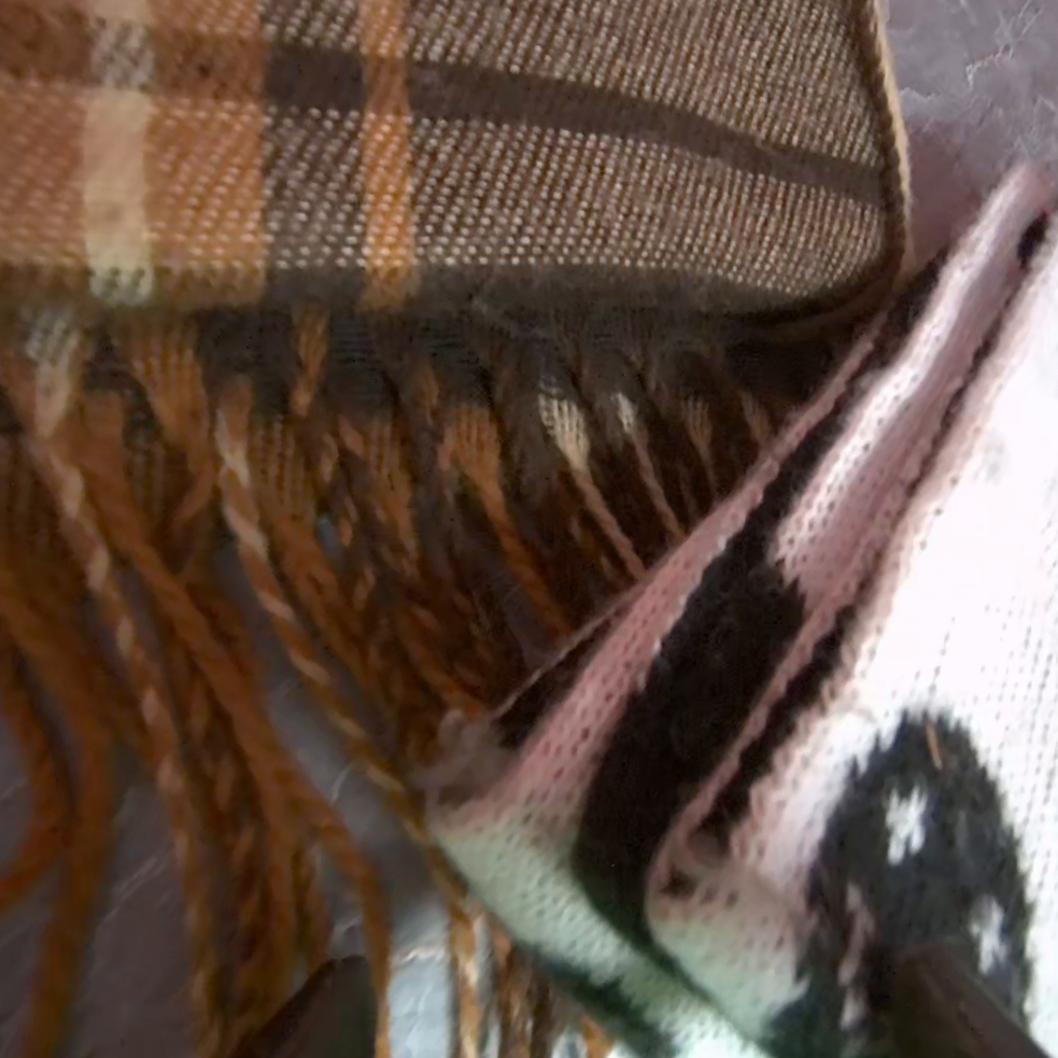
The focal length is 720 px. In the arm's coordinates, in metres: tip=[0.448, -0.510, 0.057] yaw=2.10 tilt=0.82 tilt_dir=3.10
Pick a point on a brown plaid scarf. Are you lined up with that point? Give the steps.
Brown plaid scarf: pixel (360, 262)
Going straight down, the gripper lands at: (638, 985)
Error right in the picture ≈ -0.040 m
Error up in the picture ≈ 0.090 m
Picture right, in the arm's axes = (cos(yaw), sin(yaw)) = (cos(2.10), sin(2.10)) = (-0.505, 0.863)
Picture up, in the arm's axes = (-sin(yaw), cos(yaw)) = (-0.863, -0.505)
Move = error right × picture right + error up × picture up = -0.040 × (-0.505, 0.863) + 0.090 × (-0.863, -0.505) = (-0.057, -0.080) m
Goal = tip + move = (0.448, -0.510) + (-0.057, -0.080) = (0.391, -0.590) m
Distance to move = √((-0.057)² + (-0.080)²) = 0.098 m
Lined up (within 0.02 m)? 0.098 ≥ 0.02, so no
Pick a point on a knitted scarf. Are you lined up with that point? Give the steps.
Knitted scarf: pixel (1056, 682)
Going straight down, the gripper lands at: (638, 985)
Error right in the picture ≈ 0.094 m
Error up in the picture ≈ 0.039 m
Picture right, in the arm's axes = (cos(yaw), sin(yaw)) = (cos(2.10), sin(2.10)) = (-0.505, 0.863)
Picture up, in the arm's axes = (-sin(yaw), cos(yaw)) = (-0.863, -0.505)
Move = error right × picture right + error up × picture up = 0.094 × (-0.505, 0.863) + 0.039 × (-0.863, -0.505) = (-0.081, 0.061) m
Goal = tip + move = (0.448, -0.510) + (-0.081, 0.061) = (0.367, -0.449) m
Distance to move = √((-0.081)² + 0.061²) = 0.101 m
Lined up (within 0.02 m)? 0.101 ≥ 0.02, so no
